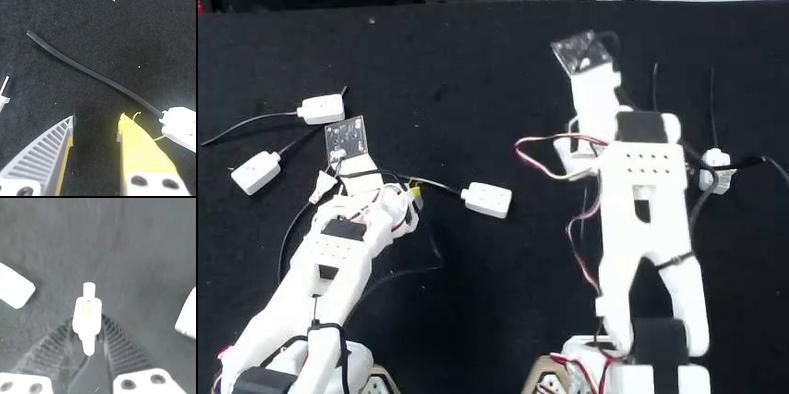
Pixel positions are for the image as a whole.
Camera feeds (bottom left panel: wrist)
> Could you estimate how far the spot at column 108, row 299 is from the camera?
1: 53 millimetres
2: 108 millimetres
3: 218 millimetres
3
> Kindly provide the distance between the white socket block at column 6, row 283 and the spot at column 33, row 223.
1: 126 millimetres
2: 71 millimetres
2
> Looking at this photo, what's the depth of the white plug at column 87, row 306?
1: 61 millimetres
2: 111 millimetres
2
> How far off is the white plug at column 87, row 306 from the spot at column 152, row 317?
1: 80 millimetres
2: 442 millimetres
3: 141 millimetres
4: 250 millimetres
3
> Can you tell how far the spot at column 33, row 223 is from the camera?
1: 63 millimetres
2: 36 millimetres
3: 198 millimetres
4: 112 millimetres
3
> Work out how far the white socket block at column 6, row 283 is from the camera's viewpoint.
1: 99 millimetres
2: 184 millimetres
2
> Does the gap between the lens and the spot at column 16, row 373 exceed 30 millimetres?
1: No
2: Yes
2
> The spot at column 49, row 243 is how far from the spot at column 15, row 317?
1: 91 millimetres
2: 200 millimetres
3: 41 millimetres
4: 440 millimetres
1
